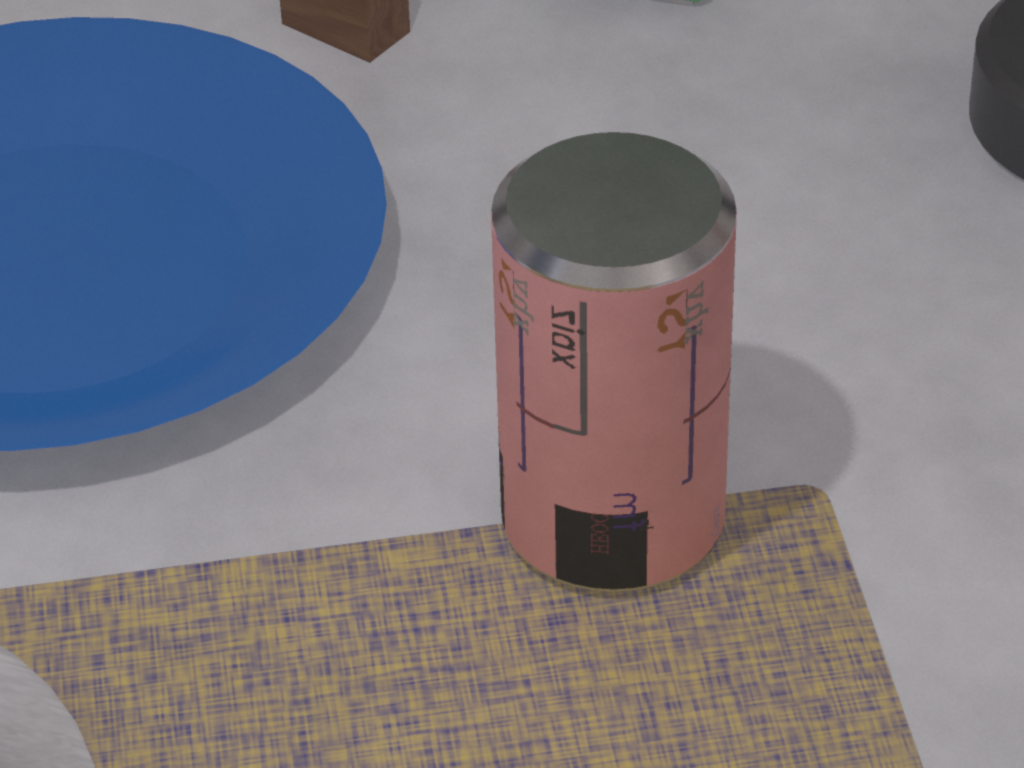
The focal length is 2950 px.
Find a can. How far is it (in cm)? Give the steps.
Pixel: (613, 358)
Edge pixels: (614, 132), (614, 591)
Size in the image = 591 - 132 = 459 px
Physical size: about 13.3 cm
Distance from the camera = focal length * physical size / size in the image = 2950 * 13.3 / 459 = 85.5 cm
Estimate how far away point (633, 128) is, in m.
1.016
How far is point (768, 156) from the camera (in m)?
1.003
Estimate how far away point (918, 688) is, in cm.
82.4
